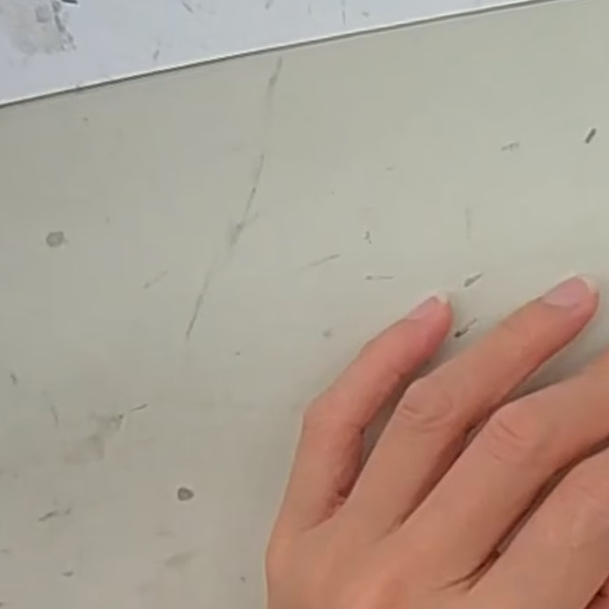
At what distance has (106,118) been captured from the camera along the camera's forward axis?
22.9 cm

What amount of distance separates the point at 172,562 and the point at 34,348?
7.2 cm

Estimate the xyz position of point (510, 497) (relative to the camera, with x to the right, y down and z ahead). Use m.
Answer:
(0.043, 0.041, 0.168)

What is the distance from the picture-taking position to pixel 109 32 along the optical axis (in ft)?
0.747

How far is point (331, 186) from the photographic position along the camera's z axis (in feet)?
0.717

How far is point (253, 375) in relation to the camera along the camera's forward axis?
0.224 m

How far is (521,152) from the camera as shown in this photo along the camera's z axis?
0.208 meters

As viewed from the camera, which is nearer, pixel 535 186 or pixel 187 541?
pixel 535 186

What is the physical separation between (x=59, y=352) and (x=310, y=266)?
0.076 m

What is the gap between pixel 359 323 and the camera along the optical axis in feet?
0.717

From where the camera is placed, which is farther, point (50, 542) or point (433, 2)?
point (50, 542)

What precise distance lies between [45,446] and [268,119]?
112 millimetres

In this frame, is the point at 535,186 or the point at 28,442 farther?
the point at 28,442

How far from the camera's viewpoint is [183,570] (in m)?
0.230

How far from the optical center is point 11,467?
0.788 ft

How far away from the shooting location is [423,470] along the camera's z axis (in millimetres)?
181

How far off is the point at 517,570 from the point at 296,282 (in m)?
0.095

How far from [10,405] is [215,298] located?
0.223 feet

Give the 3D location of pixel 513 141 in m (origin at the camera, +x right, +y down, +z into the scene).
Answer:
(0.054, -0.042, 0.208)

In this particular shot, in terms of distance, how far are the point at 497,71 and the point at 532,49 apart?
0.010 metres

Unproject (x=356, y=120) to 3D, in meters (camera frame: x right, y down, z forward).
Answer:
(0.014, -0.048, 0.217)
